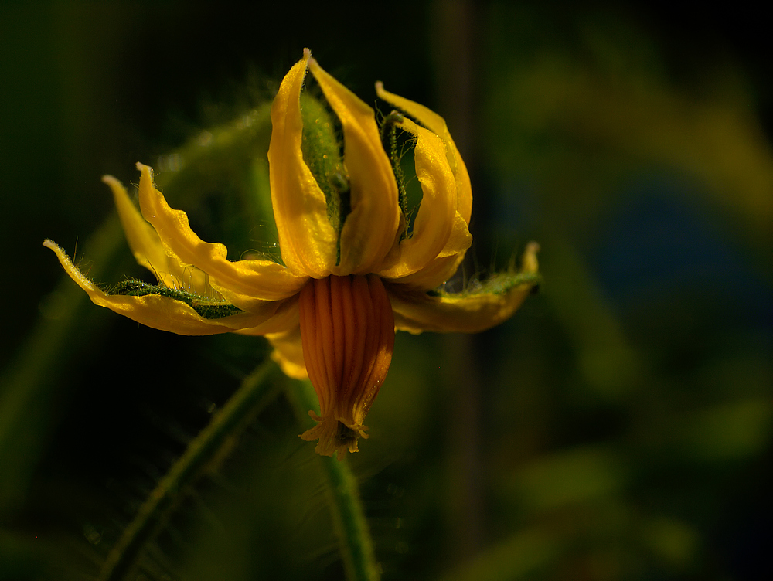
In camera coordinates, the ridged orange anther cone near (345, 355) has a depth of 4.9 centimeters.
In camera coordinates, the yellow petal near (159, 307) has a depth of 4.6 centimeters.
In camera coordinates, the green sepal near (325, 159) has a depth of 4.7 centimeters.
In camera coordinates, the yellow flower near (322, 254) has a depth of 4.7 centimeters.
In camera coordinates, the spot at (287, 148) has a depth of 4.5 centimeters.
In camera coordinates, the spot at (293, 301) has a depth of 5.1 centimeters.
